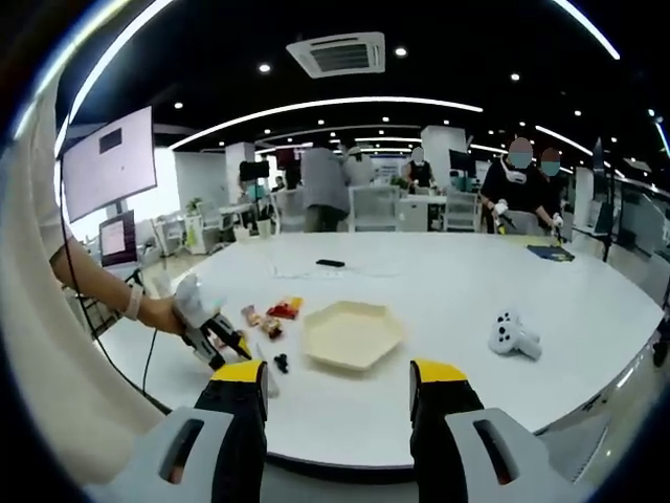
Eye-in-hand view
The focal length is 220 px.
the dark food located at x=284, y=366 z-depth: 0.372 m
true distance the tray located at x=354, y=333 to the dark food located at x=284, y=366: 0.163 m
camera proximity the controller located at x=514, y=335 vs the point at x=232, y=301: the controller located at x=514, y=335
